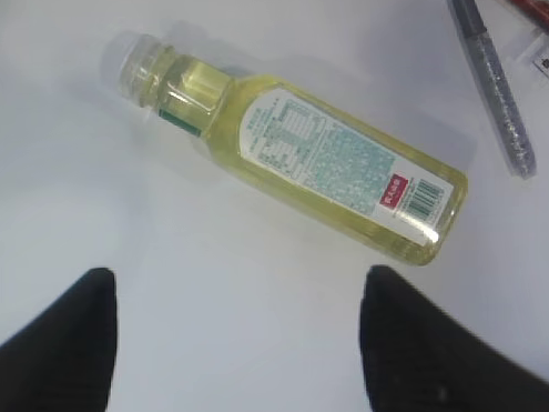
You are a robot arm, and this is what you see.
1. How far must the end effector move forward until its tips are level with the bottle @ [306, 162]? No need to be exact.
0.17 m.
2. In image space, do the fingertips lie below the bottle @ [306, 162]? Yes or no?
Yes.
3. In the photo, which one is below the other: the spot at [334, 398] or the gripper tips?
The spot at [334, 398].
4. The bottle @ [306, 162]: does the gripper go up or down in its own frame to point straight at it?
Down.
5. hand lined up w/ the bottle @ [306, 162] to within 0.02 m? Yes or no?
No.
